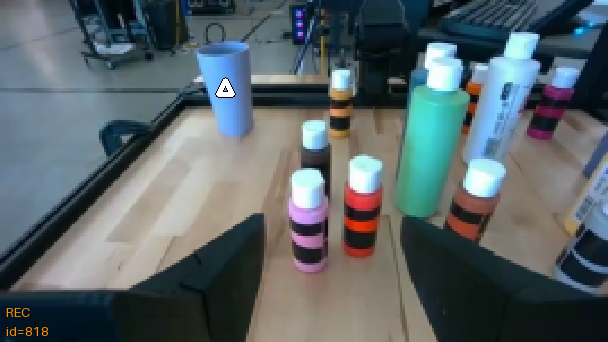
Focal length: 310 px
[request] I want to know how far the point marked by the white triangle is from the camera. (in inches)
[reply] 17.9 in
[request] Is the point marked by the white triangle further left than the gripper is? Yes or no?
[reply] Yes
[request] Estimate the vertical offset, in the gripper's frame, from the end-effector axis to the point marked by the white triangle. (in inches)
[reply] 0.8 in up
